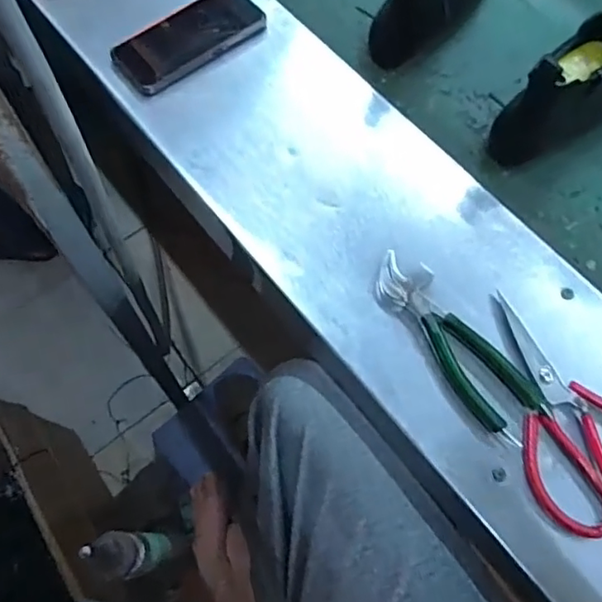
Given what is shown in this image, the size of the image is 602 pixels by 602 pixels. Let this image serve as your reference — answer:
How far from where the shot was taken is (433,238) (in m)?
0.55

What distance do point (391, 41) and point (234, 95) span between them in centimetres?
19.0

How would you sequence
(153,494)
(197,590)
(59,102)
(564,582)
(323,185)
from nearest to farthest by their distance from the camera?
1. (59,102)
2. (564,582)
3. (323,185)
4. (197,590)
5. (153,494)

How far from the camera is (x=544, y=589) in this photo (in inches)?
17.26

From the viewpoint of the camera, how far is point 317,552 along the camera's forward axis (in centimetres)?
48.2

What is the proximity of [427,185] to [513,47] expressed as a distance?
27.2 centimetres

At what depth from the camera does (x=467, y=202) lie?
0.56 m

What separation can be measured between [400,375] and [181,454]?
0.60 meters

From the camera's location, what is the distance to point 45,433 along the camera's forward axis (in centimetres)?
101.6

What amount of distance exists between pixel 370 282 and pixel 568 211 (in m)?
0.24

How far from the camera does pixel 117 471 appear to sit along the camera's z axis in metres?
1.22

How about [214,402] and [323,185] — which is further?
[214,402]

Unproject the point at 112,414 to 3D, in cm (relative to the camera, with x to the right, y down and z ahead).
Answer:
(-42.2, 25.1, 125.8)

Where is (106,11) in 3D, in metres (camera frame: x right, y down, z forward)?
(-0.235, -0.350, 0.658)

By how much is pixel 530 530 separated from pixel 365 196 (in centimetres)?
32.7

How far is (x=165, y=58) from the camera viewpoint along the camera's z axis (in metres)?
0.62

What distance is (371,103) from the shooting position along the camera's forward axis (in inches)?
23.75

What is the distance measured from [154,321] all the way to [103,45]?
1.115ft

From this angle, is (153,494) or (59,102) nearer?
(59,102)

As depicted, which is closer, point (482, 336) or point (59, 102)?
point (59, 102)

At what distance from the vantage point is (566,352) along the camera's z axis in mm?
501

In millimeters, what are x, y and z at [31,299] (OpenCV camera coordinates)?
(-682, -5, 1410)

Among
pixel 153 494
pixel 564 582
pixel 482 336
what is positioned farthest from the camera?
pixel 153 494
